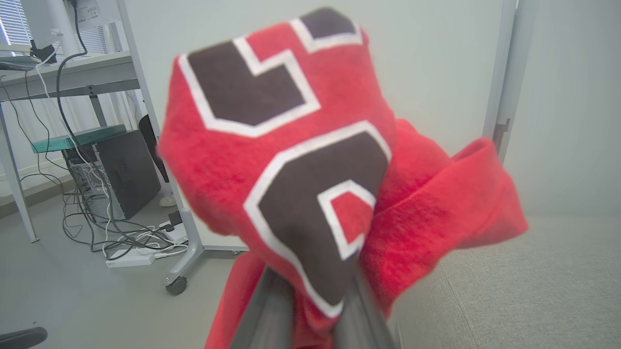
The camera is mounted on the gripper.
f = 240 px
depth separation the spot at (455,47) to the spot at (137,78) ... 13 centimeters.
the spot at (366,14) camera range ... 56 centimeters.
depth of the spot at (75,163) ... 114 centimeters.
